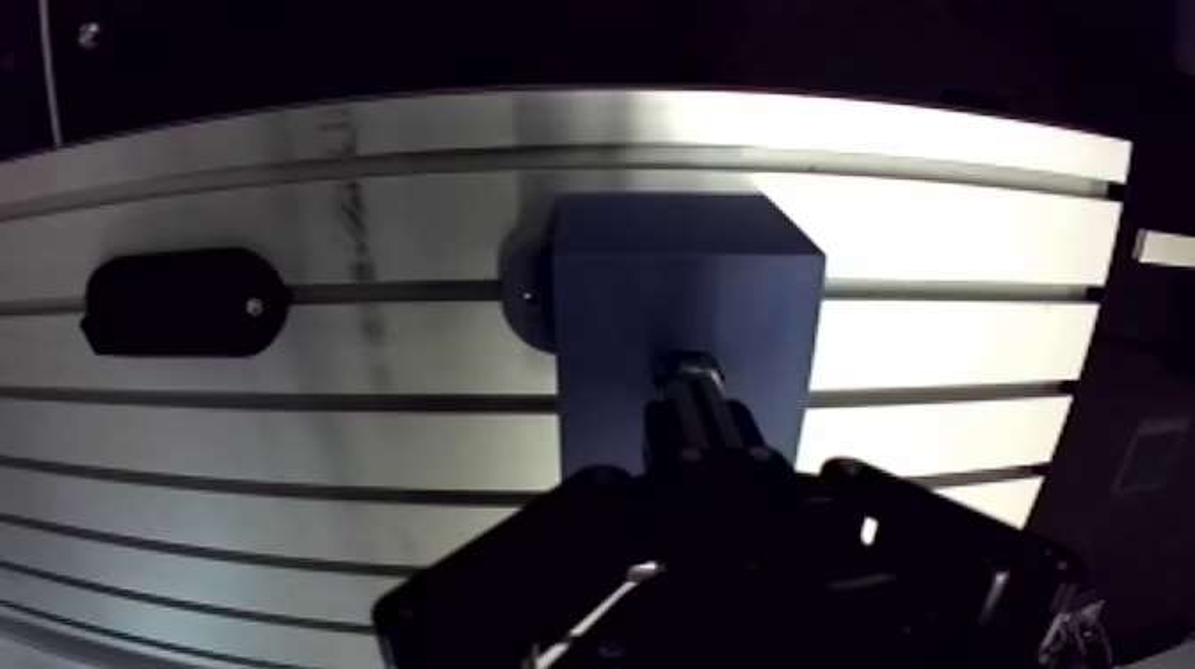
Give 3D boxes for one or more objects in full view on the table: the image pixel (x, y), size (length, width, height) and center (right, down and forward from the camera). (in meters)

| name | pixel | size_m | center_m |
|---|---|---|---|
| black plastic part | [205, 303] | [0.099, 0.040, 0.021] | [-0.170, -0.014, 0.242] |

